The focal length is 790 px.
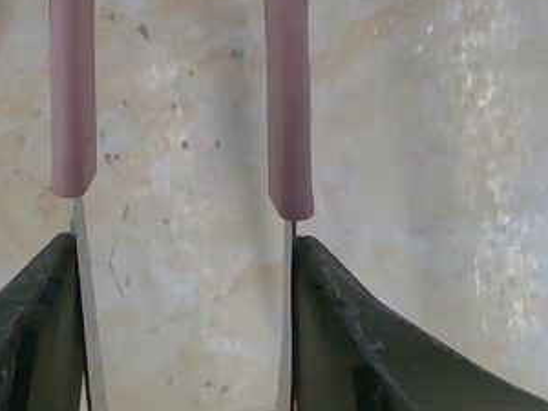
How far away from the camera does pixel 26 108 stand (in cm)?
24.5

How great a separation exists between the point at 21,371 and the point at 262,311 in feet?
0.576

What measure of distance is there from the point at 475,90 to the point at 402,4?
3.4 centimetres

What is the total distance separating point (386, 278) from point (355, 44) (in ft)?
0.242

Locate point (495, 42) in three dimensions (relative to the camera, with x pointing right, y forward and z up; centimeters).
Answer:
(6.5, 23.5, 4.8)

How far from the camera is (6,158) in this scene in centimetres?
25.0

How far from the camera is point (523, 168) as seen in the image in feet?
0.799

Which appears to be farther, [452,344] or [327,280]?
[452,344]

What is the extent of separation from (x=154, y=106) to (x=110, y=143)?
19 mm

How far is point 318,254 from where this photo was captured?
0.434ft

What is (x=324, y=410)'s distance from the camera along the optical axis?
3.94 inches

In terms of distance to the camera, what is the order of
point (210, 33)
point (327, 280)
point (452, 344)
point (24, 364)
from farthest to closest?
1. point (452, 344)
2. point (210, 33)
3. point (327, 280)
4. point (24, 364)

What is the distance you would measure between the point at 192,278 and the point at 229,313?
0.016m

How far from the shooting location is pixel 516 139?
0.792 feet

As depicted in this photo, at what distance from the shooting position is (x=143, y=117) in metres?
0.244

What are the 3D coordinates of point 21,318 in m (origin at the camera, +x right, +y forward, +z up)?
(-0.032, 0.098, -0.014)

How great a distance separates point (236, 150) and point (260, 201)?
0.058 feet

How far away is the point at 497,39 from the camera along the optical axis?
234 mm

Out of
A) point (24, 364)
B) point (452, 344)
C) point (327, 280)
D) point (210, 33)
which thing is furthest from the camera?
point (452, 344)

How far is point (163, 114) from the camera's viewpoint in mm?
244

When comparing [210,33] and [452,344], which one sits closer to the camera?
[210,33]

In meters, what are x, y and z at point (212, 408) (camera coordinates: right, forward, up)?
(-0.021, 0.268, -0.067)
